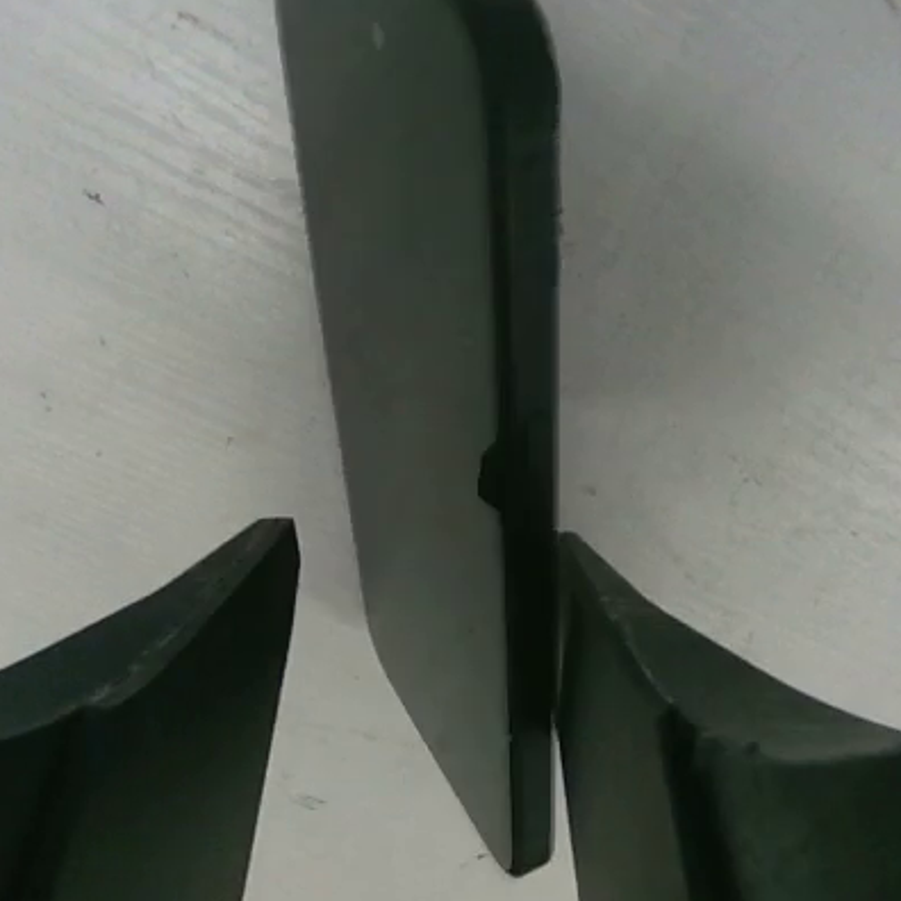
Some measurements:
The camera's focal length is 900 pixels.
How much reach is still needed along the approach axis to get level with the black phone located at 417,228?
1.1 centimeters ahead.
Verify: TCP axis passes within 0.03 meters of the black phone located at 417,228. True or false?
false
